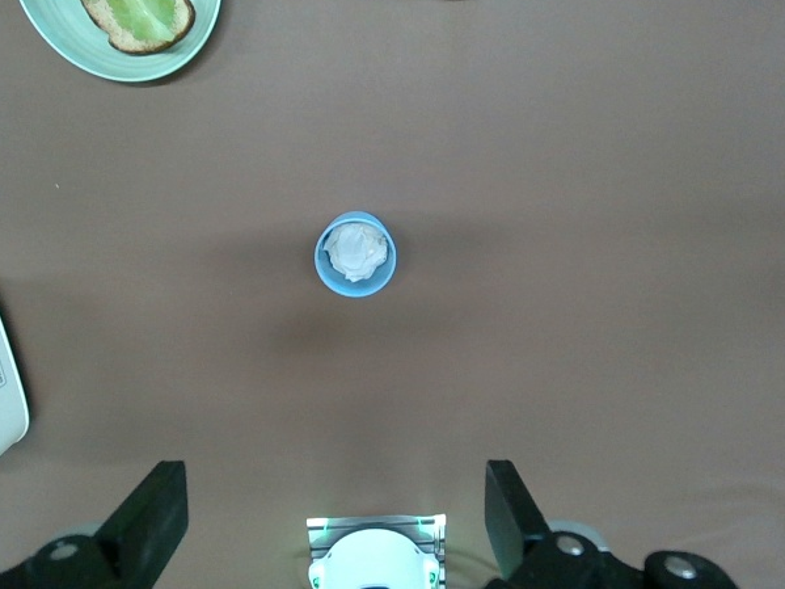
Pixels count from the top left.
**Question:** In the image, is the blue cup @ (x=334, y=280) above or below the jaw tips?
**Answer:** above

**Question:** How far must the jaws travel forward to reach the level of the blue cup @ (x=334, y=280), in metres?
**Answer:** 0.365 m

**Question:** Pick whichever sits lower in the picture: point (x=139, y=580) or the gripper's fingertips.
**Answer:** point (x=139, y=580)

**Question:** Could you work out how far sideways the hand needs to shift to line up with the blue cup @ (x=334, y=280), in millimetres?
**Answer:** left by 26 mm

